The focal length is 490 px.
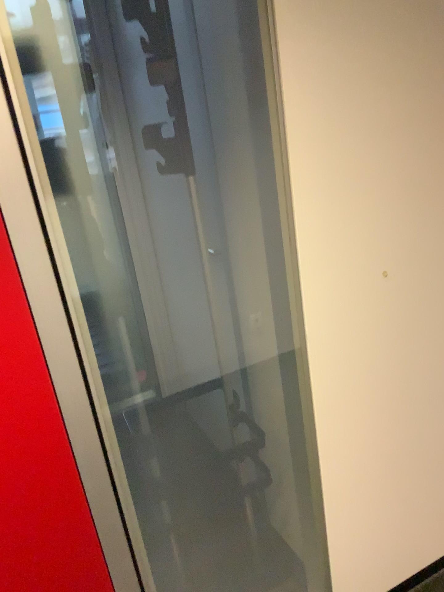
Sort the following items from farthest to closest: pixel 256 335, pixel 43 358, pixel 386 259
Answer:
1. pixel 256 335
2. pixel 386 259
3. pixel 43 358

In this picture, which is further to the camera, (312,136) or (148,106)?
(148,106)

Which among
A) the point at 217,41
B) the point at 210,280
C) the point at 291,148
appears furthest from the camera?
the point at 210,280

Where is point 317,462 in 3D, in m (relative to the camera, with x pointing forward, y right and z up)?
(1.20, 0.23, -0.42)

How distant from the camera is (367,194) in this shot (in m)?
1.08

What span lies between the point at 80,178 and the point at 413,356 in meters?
0.92

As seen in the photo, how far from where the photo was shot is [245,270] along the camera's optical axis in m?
1.44

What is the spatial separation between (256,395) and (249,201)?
2.13 ft

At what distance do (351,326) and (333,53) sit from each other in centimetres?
58

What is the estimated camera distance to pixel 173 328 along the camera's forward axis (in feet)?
8.00

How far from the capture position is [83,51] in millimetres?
2305

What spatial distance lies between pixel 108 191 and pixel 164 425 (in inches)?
48.7

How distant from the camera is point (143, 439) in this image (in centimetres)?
244

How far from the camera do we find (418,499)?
1413mm

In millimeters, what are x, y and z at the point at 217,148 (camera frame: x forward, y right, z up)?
(1362, -10, 393)

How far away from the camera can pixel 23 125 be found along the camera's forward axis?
755 millimetres

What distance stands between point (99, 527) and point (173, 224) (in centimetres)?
133

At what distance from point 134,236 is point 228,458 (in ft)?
3.85

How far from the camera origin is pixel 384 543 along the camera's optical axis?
1396 mm

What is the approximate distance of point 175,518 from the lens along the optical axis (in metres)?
1.94

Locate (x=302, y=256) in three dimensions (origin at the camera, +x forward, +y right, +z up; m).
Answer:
(1.04, 0.17, 0.07)

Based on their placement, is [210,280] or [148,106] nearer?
[210,280]

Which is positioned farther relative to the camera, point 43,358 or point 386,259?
point 386,259
